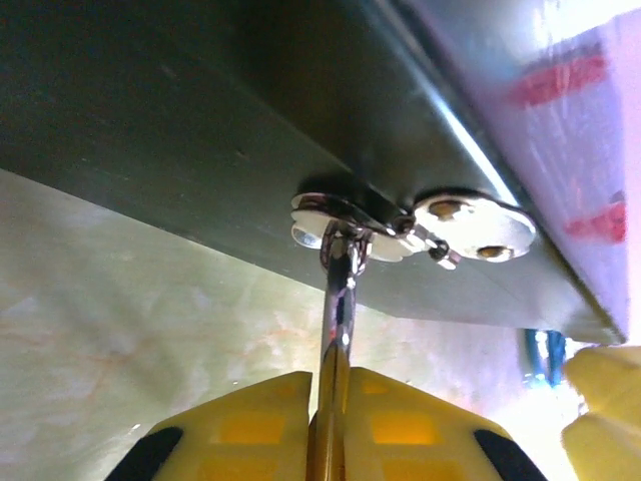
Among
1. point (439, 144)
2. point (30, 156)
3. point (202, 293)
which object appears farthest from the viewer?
point (202, 293)

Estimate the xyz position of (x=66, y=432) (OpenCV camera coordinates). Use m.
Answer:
(-0.054, 0.041, 0.083)

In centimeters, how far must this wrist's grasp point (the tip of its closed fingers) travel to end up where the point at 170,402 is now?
4.2

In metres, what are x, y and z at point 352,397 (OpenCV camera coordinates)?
(0.006, 0.029, 0.073)

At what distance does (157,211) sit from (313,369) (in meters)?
0.08

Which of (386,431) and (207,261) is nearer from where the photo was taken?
(386,431)

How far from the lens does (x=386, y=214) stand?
7.1cm

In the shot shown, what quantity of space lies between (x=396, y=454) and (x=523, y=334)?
322 mm

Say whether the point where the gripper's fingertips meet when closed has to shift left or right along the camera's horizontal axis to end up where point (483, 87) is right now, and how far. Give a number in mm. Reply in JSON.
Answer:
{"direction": "right", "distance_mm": 19}

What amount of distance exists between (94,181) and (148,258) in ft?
0.09

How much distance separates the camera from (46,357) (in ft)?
0.27

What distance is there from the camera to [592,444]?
11.5 cm

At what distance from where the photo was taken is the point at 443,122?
4.6cm

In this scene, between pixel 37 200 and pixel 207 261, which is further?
pixel 207 261

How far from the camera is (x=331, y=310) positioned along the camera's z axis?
0.07 metres

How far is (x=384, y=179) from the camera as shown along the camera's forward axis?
0.196 feet

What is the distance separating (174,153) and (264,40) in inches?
1.16

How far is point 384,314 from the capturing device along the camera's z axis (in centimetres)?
17.6

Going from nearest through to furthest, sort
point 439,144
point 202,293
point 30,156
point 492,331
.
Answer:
point 439,144 < point 30,156 < point 202,293 < point 492,331

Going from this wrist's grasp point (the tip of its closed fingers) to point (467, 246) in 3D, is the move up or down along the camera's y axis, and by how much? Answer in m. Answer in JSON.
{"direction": "up", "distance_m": 0.029}

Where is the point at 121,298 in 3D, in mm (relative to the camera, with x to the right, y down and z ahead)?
(-47, 14, 93)

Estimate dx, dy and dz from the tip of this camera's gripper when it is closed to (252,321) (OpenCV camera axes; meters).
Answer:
(-0.022, -0.005, 0.026)

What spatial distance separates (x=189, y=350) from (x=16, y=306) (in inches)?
1.62

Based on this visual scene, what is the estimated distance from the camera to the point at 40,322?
3.19 inches

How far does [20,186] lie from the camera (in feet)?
0.26

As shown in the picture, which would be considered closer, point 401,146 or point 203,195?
point 401,146
